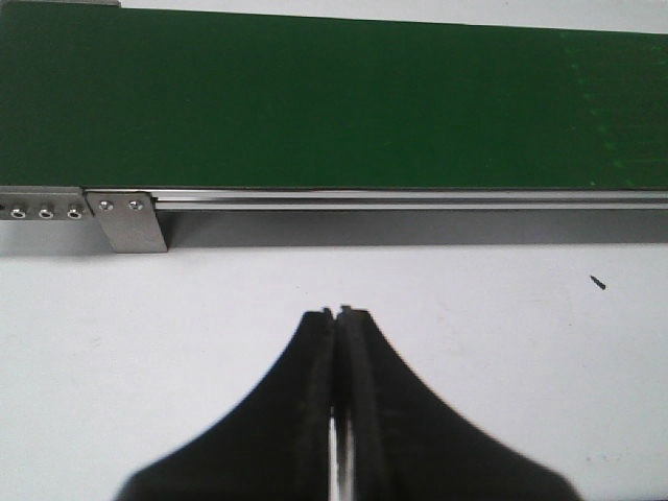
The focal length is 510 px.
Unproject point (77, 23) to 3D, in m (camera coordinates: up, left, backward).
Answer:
(0.135, 0.170, -0.341)

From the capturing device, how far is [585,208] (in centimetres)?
33.5

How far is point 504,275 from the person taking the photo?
0.36 m

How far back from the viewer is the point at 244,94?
0.33 metres

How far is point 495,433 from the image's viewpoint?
30.9 cm

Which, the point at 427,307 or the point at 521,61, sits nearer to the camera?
the point at 427,307

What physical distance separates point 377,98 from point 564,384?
0.721 feet

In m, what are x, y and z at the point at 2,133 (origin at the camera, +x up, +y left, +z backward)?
(0.053, 0.188, -0.292)

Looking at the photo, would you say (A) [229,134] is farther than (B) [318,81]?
No

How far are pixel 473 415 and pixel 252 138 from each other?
0.21 metres

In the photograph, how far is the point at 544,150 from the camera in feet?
1.09

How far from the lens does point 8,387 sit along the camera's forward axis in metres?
0.29

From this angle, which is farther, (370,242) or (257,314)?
(370,242)

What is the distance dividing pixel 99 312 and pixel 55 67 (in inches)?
6.09

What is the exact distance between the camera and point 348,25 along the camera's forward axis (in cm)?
37.1

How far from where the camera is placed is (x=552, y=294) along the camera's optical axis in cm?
36.1

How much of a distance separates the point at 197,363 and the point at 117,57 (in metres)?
0.20

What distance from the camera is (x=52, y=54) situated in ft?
1.07

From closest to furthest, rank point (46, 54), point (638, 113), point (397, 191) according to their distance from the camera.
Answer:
point (397, 191)
point (46, 54)
point (638, 113)

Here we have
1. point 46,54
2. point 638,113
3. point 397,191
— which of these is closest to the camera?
point 397,191

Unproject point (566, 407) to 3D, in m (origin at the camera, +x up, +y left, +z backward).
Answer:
(-0.112, -0.144, -0.321)

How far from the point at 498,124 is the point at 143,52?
0.777 ft

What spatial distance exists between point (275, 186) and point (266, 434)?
0.23 metres
